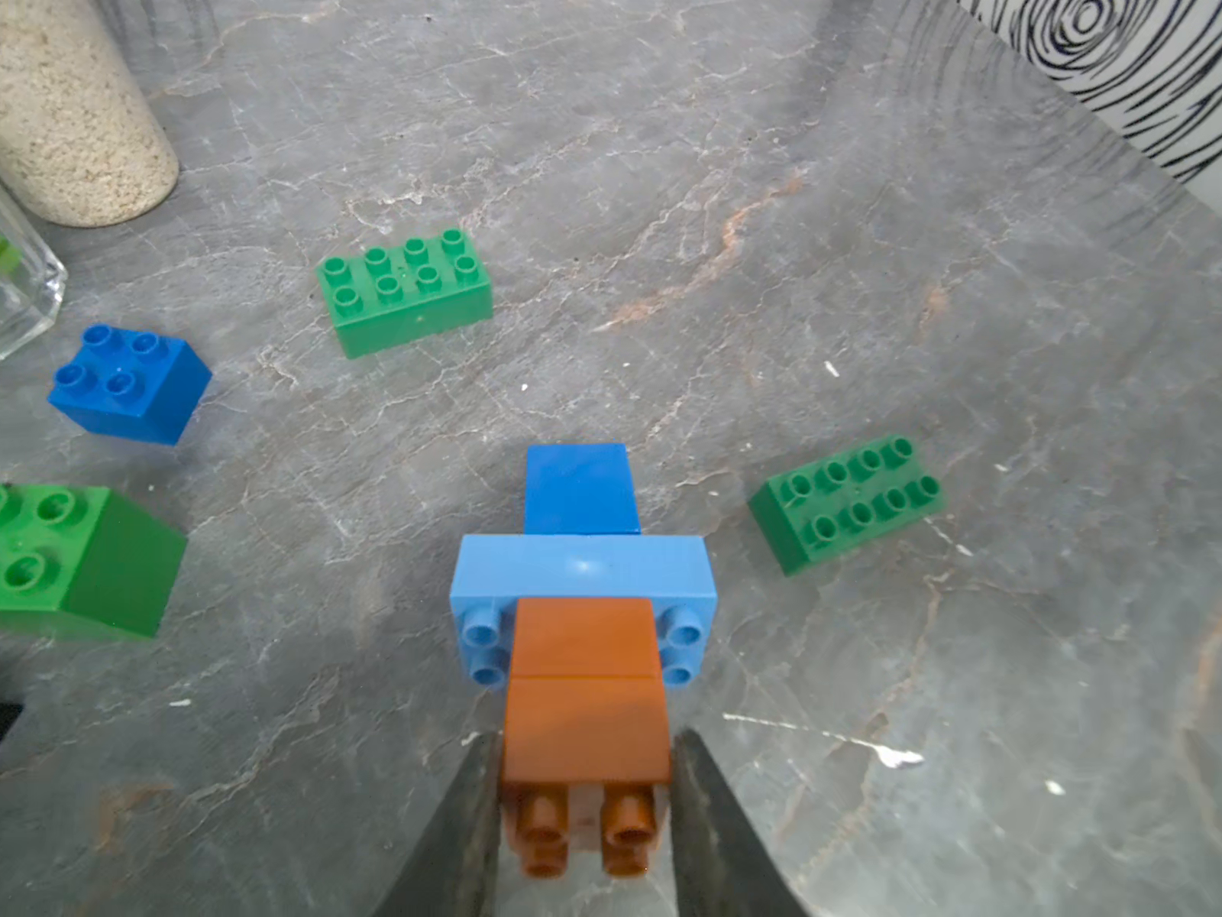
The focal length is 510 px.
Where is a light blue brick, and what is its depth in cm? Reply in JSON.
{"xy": [509, 568], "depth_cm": 12.6}
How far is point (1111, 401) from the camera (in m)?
0.25
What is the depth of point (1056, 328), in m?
0.27
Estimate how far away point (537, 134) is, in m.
0.29
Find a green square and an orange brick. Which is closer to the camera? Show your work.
Green square: pixel (413, 291), depth ≈ 20.8 cm
Orange brick: pixel (570, 635), depth ≈ 11.2 cm
Depths: 11.2 < 20.8
Answer: orange brick
